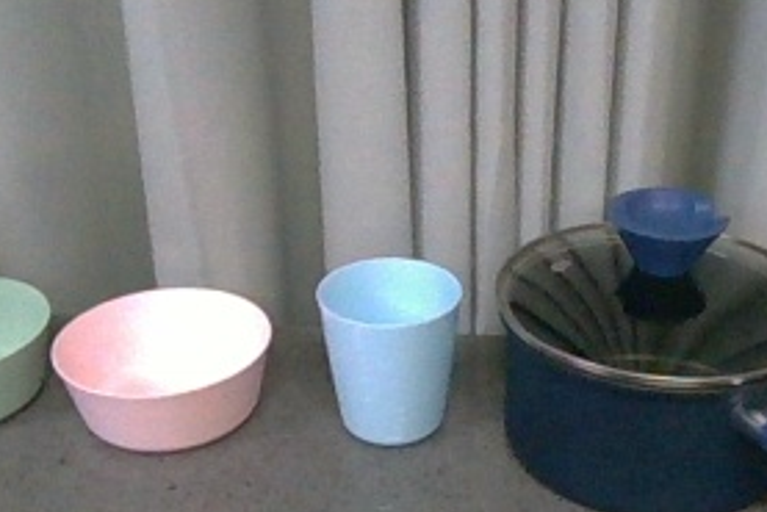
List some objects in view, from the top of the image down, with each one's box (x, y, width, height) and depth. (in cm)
- light blue cup: [316, 257, 146, 189], 61.3 cm
- pink bowl: [53, 288, 218, 163], 63.6 cm

